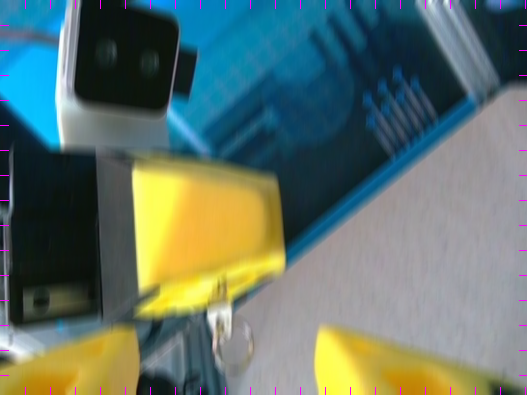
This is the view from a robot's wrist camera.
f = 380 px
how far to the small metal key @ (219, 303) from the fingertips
2.0 cm from the fingertips.

